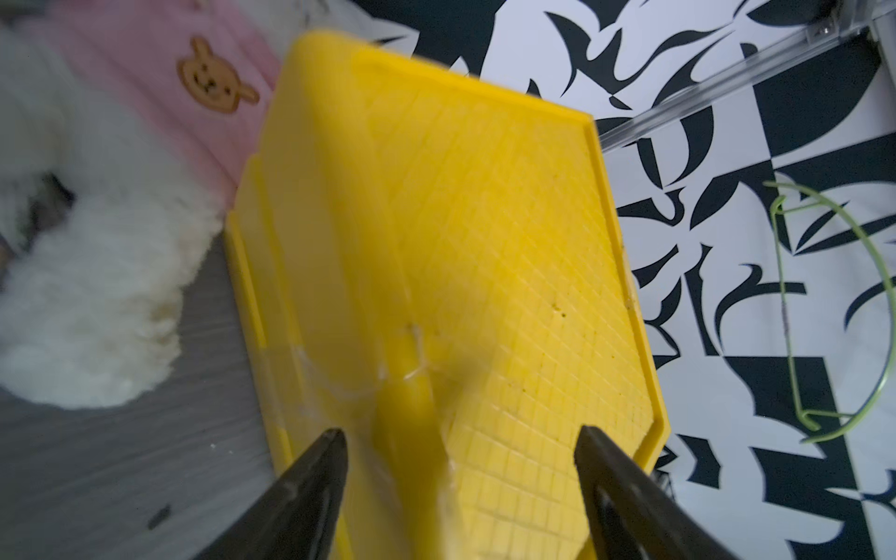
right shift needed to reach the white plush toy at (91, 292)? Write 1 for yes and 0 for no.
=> 0
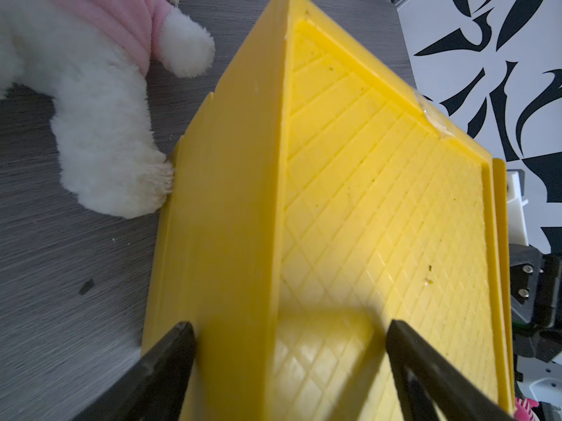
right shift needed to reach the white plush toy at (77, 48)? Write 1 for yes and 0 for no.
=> 0
